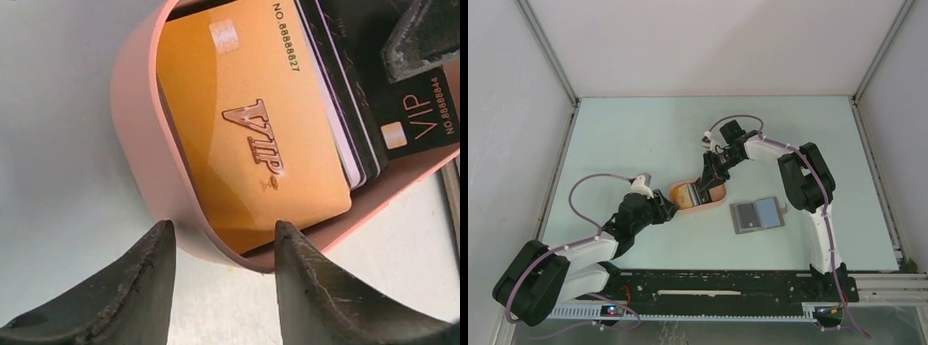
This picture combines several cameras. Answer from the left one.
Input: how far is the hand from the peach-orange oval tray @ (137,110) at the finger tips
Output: 1.9 in
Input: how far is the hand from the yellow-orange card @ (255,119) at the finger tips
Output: 1.6 in
